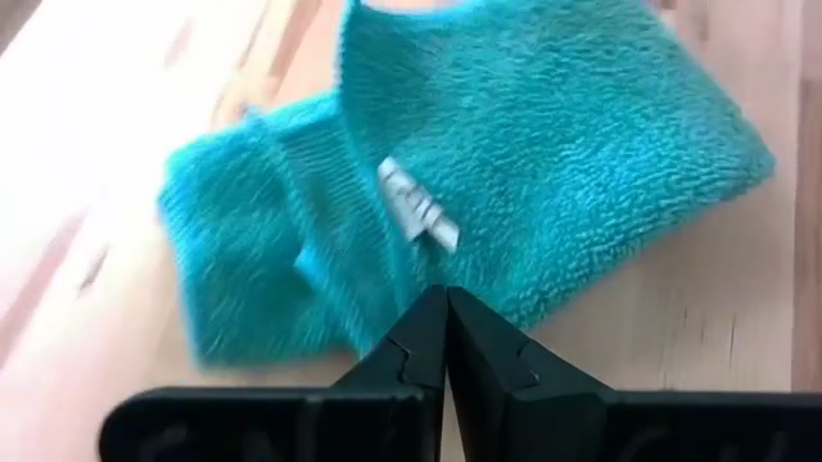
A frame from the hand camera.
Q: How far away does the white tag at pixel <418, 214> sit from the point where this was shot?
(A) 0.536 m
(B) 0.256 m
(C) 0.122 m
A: C
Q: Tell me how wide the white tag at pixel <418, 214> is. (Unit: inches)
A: 0.5 in.
